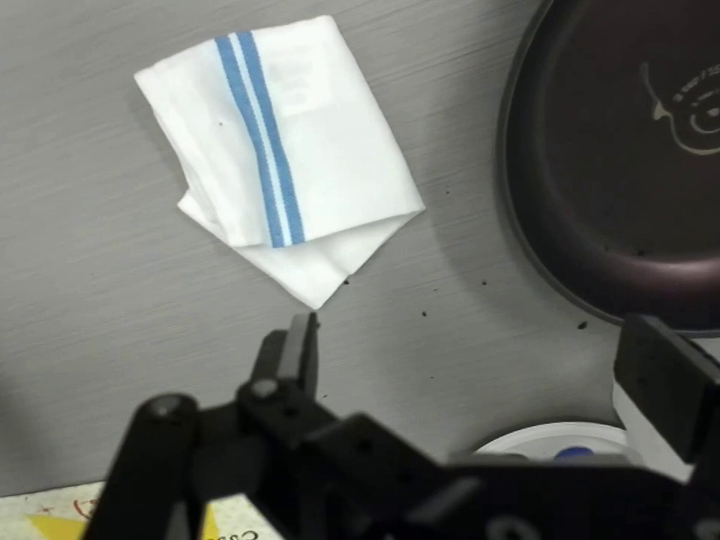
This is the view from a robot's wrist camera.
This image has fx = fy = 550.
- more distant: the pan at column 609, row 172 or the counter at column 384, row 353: the counter
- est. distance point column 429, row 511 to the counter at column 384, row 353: 42.5 cm
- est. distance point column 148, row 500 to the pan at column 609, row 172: 39.3 cm
